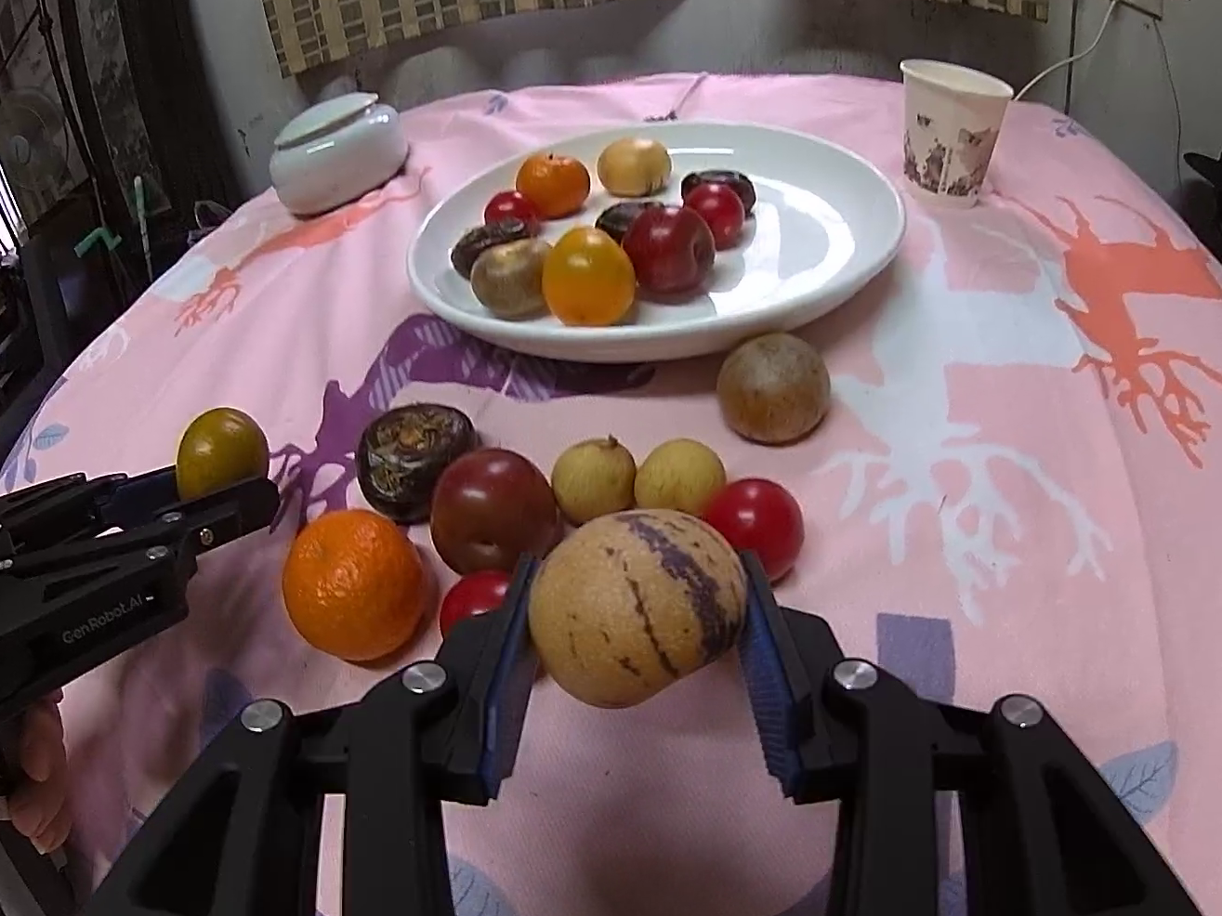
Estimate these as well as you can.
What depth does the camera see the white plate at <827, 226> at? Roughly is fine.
28 centimetres
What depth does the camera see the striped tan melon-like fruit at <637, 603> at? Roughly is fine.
9 centimetres
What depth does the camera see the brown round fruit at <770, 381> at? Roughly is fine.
19 centimetres
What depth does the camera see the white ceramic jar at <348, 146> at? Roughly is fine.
41 centimetres
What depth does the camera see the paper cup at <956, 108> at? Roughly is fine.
25 centimetres
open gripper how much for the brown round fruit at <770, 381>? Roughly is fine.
4 centimetres
